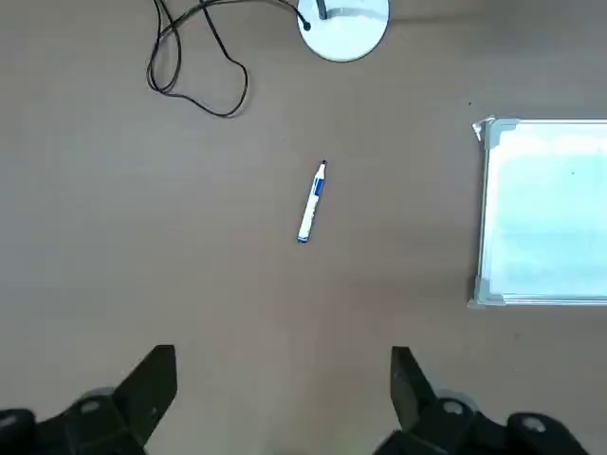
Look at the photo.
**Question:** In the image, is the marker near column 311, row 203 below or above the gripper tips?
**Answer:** above

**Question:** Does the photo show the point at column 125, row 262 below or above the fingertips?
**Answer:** above

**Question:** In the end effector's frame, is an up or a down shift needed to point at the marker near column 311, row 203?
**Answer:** up

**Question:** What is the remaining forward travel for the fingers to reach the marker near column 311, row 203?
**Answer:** 44.7 centimeters

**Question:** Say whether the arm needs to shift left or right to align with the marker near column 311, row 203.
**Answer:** right

